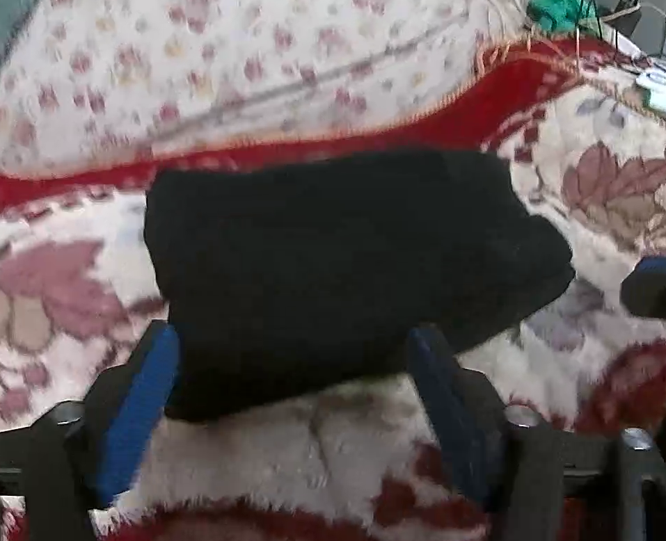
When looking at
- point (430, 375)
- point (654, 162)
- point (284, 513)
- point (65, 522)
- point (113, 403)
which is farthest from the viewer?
point (654, 162)

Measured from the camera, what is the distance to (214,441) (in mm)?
181

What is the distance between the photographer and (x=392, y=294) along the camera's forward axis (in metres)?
0.188

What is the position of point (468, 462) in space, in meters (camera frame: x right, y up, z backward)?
(0.027, -0.037, -0.074)

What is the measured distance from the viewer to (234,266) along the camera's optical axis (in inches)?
7.62

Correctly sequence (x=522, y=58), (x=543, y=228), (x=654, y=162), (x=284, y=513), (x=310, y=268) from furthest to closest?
(x=522, y=58)
(x=654, y=162)
(x=543, y=228)
(x=310, y=268)
(x=284, y=513)

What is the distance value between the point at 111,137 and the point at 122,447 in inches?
18.37

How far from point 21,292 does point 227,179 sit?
161 mm

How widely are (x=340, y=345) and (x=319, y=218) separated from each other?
74mm

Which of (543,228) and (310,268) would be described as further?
(543,228)

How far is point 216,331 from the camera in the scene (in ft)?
0.560

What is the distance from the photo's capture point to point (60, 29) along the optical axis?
0.389m

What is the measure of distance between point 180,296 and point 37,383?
9.8 cm

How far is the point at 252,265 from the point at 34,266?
7.22 inches

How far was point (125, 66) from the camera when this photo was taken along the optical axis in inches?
16.73

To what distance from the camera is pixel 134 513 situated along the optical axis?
0.146 metres

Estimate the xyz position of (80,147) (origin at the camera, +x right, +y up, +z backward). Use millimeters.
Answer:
(-298, 141, -429)

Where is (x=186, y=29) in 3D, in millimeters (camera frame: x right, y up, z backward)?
(-177, 296, -445)

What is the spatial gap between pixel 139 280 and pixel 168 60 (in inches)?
12.93

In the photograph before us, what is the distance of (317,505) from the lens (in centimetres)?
16.5

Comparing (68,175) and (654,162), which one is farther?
(68,175)

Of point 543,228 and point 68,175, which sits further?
point 68,175

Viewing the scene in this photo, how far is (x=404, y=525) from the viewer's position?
0.160 meters
